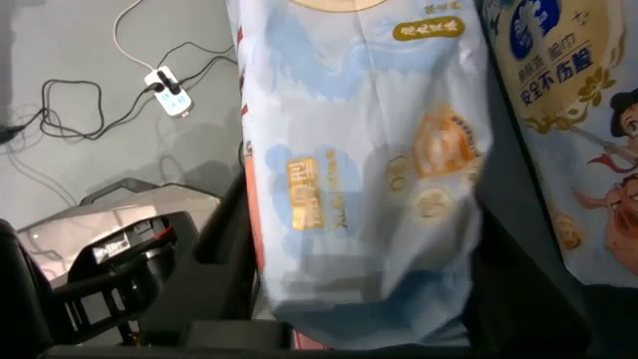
the surface at column 589, row 132 ↔ the surface at column 172, row 81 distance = 51.7 in
3D dist the surface at column 58, row 194 to the surface at column 60, row 136 = 8.6 in
the surface at column 22, row 283 depth (from camera) = 13.8 in
